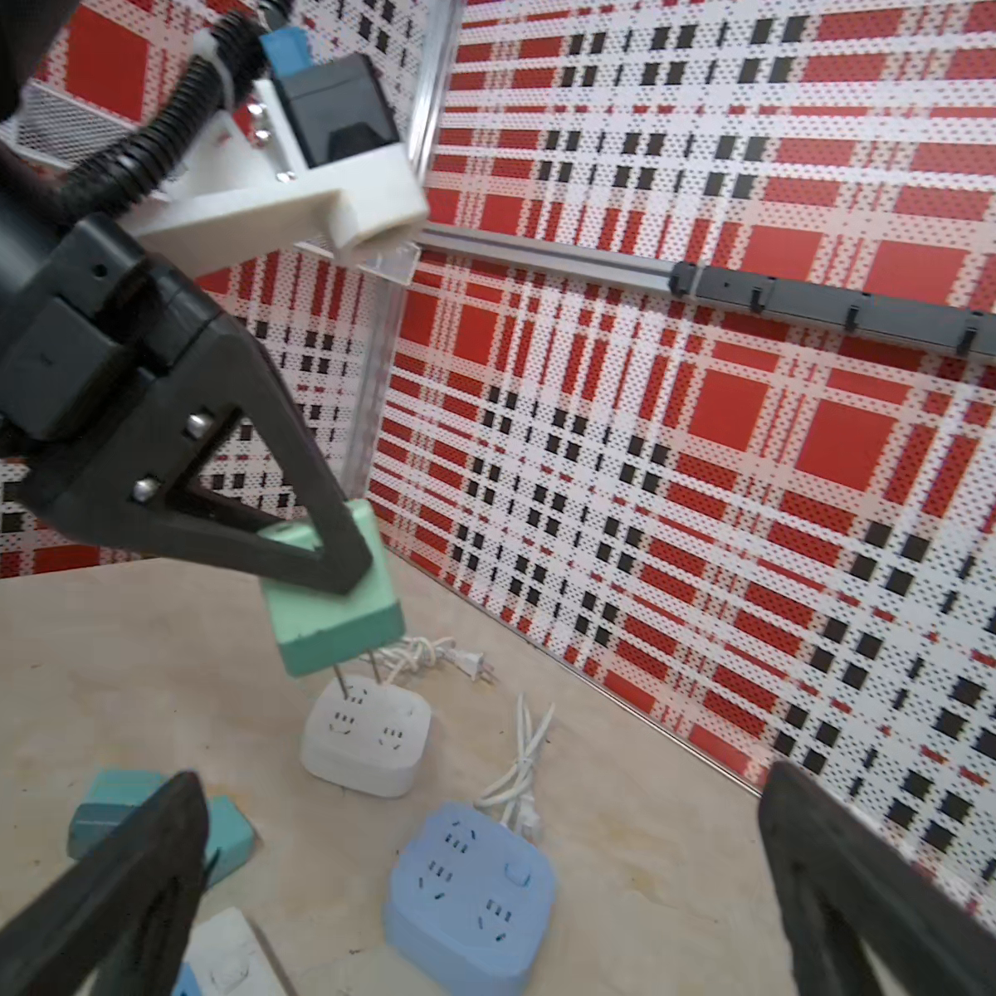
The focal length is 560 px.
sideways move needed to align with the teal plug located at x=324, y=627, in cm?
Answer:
4.6 centimetres left
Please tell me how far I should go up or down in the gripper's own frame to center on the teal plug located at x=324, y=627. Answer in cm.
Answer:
3.0 centimetres down
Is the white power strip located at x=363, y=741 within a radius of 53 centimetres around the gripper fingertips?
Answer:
yep
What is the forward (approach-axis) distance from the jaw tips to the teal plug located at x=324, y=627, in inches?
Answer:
3.1 inches
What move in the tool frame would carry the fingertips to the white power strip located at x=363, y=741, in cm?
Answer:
8.7 centimetres left, 28.7 centimetres down and 25.4 centimetres forward
